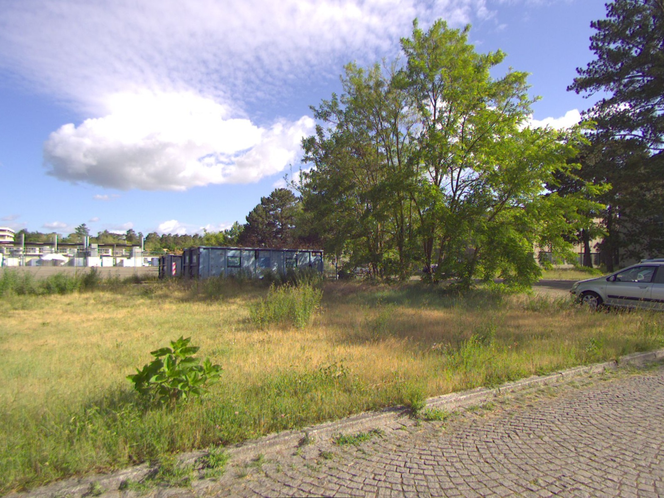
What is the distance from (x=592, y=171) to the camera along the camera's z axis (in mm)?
25882

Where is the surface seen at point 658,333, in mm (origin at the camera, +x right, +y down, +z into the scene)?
(6158, 1532, 7966)

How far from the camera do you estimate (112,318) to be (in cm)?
905

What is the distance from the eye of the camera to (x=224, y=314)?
992cm

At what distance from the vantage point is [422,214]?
16.0m

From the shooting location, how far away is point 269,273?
17.8m

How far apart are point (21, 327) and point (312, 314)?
613 cm

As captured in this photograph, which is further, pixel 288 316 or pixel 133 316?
pixel 133 316

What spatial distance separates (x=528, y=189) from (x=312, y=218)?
7.59 metres

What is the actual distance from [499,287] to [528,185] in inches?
130

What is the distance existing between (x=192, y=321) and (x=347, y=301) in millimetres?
4546

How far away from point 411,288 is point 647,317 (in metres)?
6.42

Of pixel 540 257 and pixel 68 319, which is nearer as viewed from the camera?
pixel 68 319

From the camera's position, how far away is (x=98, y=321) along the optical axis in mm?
8914

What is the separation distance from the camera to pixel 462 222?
12.3 meters

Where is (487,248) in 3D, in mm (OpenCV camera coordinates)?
(4910, -13, 13161)

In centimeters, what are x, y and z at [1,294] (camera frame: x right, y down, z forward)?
(-1044, 136, 1246)

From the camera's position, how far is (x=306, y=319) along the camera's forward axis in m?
8.71

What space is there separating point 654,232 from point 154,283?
189ft

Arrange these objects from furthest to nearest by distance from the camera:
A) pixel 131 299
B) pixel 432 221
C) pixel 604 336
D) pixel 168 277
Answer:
pixel 432 221, pixel 168 277, pixel 131 299, pixel 604 336

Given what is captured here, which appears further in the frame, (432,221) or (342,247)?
(342,247)

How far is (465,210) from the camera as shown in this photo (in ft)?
46.4

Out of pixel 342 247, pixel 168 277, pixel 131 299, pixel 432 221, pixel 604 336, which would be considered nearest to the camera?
pixel 604 336
